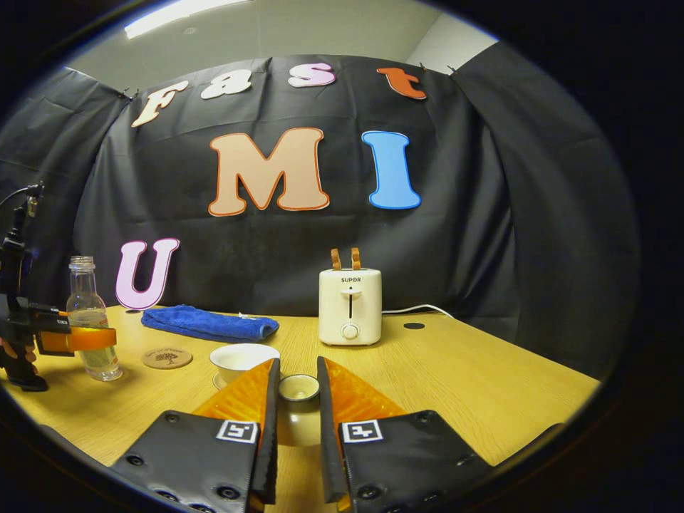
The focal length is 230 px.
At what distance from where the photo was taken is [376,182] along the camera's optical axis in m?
0.687

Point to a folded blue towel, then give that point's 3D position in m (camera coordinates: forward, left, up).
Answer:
[209,324], at (0.421, 0.290, -0.173)

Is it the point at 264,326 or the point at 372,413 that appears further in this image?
the point at 264,326

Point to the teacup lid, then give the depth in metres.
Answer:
(299,387), 0.110 metres

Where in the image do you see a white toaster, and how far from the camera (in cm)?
[349, 306], 42.8 cm

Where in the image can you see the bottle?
(87, 313)

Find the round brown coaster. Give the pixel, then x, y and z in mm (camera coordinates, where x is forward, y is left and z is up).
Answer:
(167, 357), at (273, 297, -204)

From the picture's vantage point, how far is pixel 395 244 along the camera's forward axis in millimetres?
678

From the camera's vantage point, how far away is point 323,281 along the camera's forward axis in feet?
1.490

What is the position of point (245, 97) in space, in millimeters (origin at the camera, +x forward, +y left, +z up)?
(678, 365, 780)

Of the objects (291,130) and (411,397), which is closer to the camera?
(411,397)

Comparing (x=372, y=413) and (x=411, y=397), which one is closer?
(x=372, y=413)

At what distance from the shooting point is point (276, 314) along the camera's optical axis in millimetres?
710

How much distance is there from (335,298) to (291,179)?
0.468 m

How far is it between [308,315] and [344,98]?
938 mm

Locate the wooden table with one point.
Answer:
[486,399]

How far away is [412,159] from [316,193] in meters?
0.359

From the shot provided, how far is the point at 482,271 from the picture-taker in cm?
62.6

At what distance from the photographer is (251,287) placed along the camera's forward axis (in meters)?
0.705

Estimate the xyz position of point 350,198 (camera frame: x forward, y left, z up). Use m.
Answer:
(0.689, -0.030, 0.204)

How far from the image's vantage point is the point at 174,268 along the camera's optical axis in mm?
670

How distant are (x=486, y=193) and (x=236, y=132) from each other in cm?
91.5

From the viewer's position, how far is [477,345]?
14.43 inches
